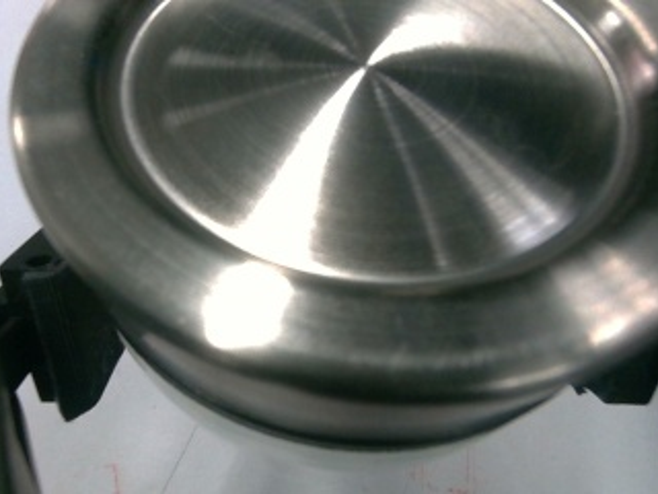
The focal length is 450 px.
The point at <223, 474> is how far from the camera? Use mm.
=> 186 millimetres from the camera.
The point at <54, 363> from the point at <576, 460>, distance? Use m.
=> About 0.215 metres.
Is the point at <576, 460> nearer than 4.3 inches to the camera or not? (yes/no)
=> No.
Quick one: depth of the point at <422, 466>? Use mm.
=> About 195 millimetres from the camera.
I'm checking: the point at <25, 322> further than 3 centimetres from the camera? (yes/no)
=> Yes.
